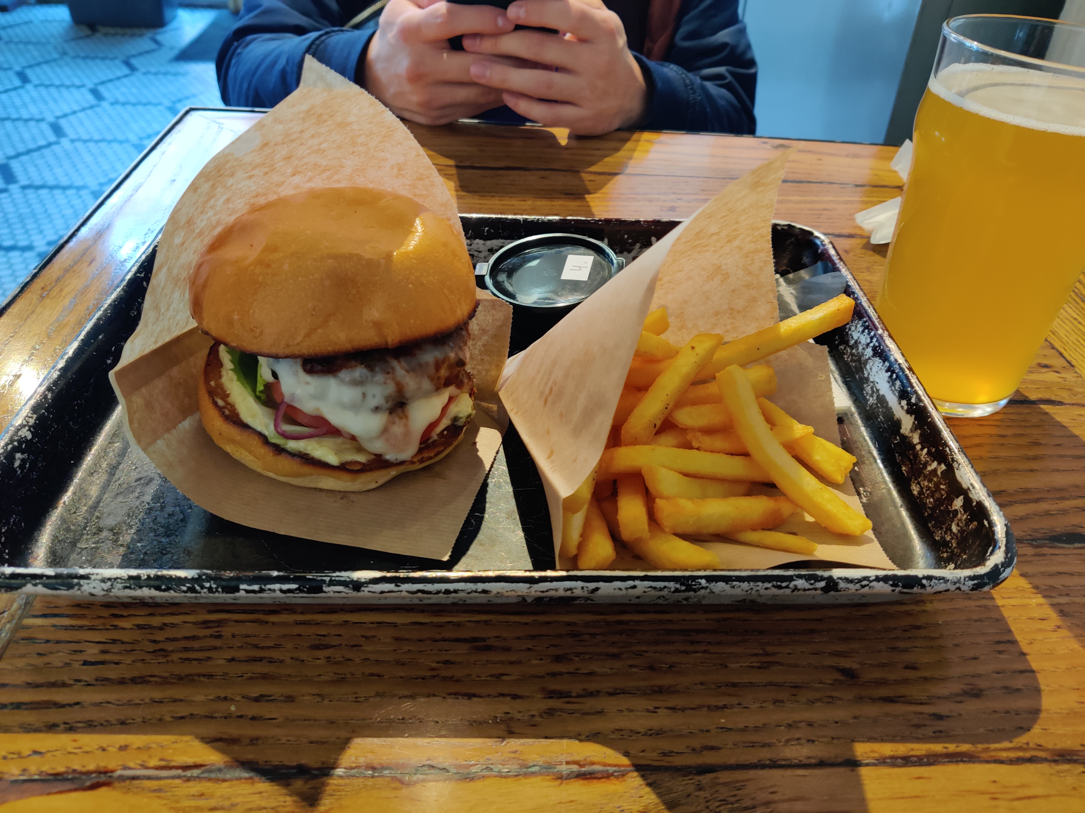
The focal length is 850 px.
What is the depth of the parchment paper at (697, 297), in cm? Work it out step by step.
Edge pixels: (787, 152), (557, 550)
Real size ≈ 17.1 cm
Size in pixels = √((787 - 557)² + (550 - 152)²) = 460 px
Distance = focal length · real size / size in pixels = 850 · 17.1 / 460 = 31.6 cm
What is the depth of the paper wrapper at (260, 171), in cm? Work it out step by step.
Edge pixels: (378, 100), (226, 519)
Real size ≈ 16.7 cm
Size in pixels = √((378 - 226)² + (519 - 100)²) = 446 px
Distance = focal length · real size / size in pixels = 850 · 16.7 / 446 = 31.8 cm
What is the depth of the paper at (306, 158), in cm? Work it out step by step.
Edge pixels: (366, 91), (214, 513)
Real size ≈ 16.9 cm
Size in pixels = √((366 - 214)² + (513 - 91)²) = 449 px
Distance = focal length · real size / size in pixels = 850 · 16.9 / 449 = 32.0 cm
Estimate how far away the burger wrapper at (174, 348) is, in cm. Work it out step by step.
Edge pixels: (379, 102), (228, 519)
Real size ≈ 16.6 cm
Size in pixels = √((379 - 228)² + (519 - 102)²) = 443 px
Distance = focal length · real size / size in pixels = 850 · 16.6 / 443 = 31.9 cm
